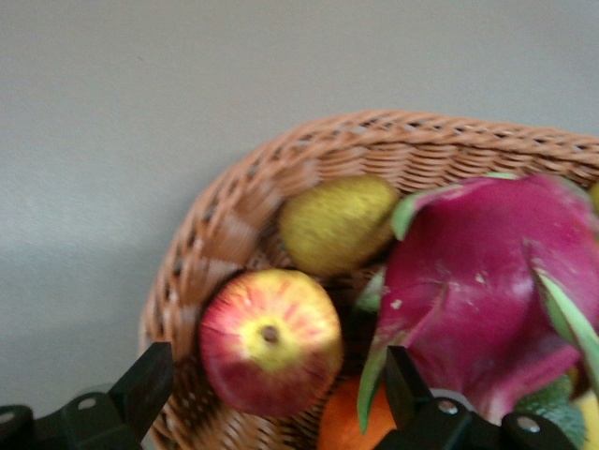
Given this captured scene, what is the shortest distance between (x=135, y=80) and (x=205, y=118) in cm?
5.0

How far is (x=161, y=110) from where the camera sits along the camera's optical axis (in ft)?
0.757

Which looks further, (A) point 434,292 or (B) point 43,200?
(B) point 43,200

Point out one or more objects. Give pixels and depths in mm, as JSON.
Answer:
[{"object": "pear", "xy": [337, 224], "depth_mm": 178}, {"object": "orange", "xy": [351, 427], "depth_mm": 179}, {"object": "apple", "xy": [270, 340], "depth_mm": 166}]

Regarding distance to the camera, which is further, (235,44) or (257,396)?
(235,44)

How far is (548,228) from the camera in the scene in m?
0.154

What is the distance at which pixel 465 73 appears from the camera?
256 mm

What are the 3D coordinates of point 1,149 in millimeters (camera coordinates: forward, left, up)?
(219, 183, 48)

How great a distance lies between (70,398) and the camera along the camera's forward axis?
0.729 ft

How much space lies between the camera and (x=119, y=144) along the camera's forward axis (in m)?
0.228

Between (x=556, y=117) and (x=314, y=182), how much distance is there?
0.201 metres

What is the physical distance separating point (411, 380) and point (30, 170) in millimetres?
243

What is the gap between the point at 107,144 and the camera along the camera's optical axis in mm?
227

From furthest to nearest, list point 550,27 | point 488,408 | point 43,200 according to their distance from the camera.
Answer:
point 550,27, point 43,200, point 488,408

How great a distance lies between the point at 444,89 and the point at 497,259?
15.5 centimetres

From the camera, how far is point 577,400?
183 millimetres

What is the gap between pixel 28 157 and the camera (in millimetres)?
221

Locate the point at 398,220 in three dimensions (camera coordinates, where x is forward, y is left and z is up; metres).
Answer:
(0.170, -0.045, 0.004)
